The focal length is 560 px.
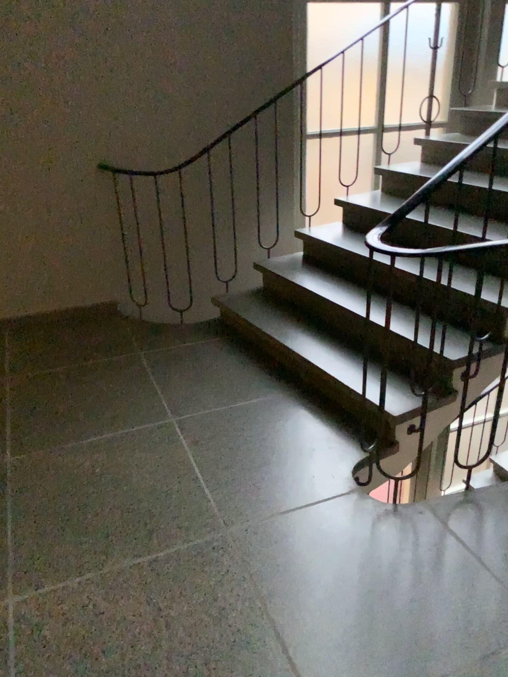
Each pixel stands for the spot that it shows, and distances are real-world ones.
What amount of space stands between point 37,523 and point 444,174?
197 cm

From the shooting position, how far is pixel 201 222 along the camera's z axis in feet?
12.0

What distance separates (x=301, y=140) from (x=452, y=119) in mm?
1295

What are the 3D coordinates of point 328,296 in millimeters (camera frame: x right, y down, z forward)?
(392, -182, 2920)

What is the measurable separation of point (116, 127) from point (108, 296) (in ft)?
3.40

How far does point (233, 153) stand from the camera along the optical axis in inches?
141

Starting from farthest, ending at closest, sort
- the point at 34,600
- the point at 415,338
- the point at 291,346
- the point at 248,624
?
the point at 291,346 → the point at 415,338 → the point at 34,600 → the point at 248,624

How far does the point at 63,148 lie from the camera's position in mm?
3193

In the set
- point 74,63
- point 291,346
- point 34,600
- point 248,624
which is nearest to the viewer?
point 248,624

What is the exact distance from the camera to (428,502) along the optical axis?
1954 millimetres

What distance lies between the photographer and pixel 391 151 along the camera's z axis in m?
4.01

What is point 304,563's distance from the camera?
1725mm

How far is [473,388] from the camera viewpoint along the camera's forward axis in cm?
187

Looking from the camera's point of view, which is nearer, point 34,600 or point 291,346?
point 34,600

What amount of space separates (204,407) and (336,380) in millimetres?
614

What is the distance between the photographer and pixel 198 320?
3.48 metres

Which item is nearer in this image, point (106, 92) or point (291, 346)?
point (291, 346)

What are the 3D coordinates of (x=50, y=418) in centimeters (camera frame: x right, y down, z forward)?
(-91, 39, 252)

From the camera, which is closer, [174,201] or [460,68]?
[174,201]

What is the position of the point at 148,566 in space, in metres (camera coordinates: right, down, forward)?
(-0.32, 0.73, 1.74)

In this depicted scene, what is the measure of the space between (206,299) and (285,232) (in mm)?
736

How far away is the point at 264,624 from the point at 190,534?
1.37 ft

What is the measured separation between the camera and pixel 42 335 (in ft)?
11.0
